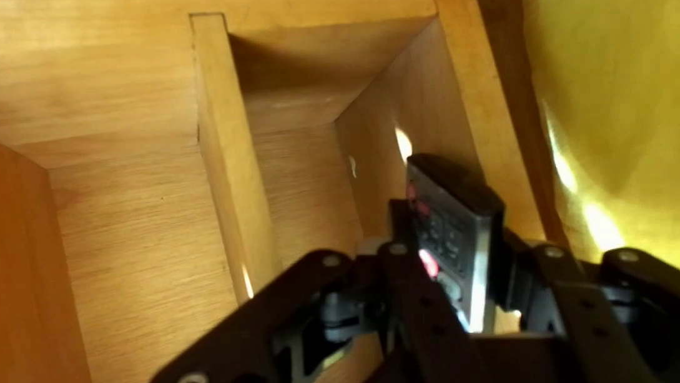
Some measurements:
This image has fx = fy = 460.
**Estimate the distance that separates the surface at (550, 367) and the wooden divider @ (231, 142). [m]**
Approximately 0.098 meters.

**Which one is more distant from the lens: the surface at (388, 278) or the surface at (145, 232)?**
Looks like the surface at (145, 232).

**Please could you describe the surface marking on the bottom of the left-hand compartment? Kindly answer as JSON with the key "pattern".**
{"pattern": "wood grain"}

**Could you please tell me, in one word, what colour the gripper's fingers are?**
Black

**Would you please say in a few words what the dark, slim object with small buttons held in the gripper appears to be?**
A remote control

